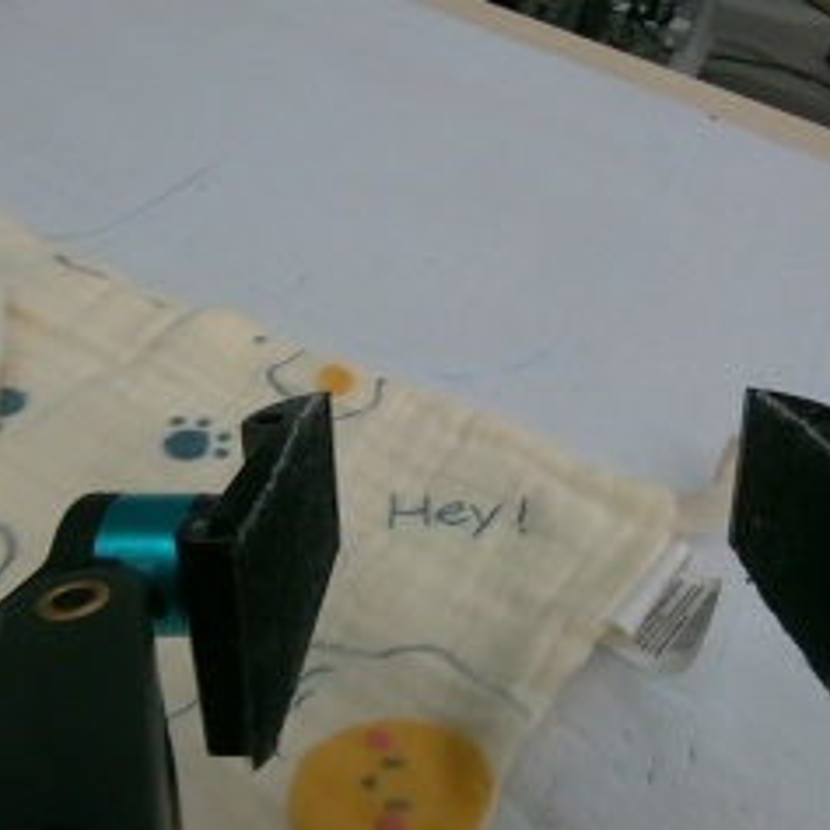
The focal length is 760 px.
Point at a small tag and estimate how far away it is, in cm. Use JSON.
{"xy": [663, 618], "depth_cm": 17.3}
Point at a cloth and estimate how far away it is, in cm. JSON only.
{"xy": [502, 537], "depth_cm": 18.1}
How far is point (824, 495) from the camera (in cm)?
8.3
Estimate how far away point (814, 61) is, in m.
1.906
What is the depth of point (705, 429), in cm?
21.1
